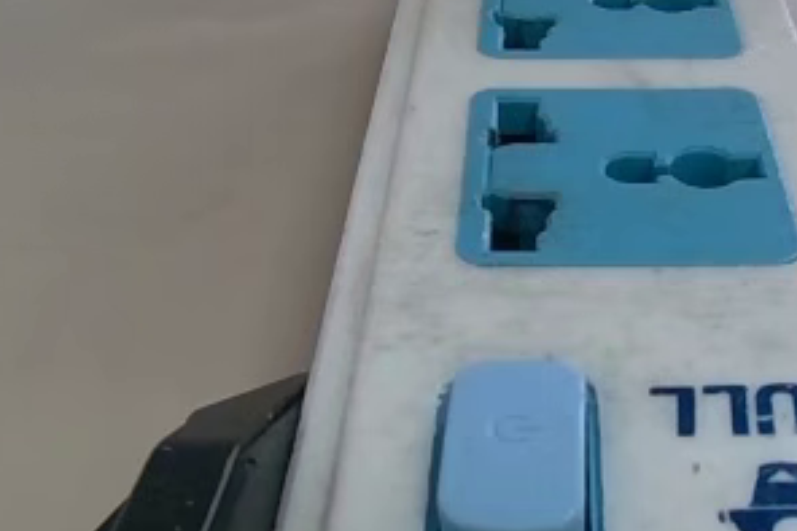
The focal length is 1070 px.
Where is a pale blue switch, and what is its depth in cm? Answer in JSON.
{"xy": [515, 462], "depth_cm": 7.7}
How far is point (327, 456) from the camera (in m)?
0.08
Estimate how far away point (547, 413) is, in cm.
8.1
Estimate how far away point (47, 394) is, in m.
0.13
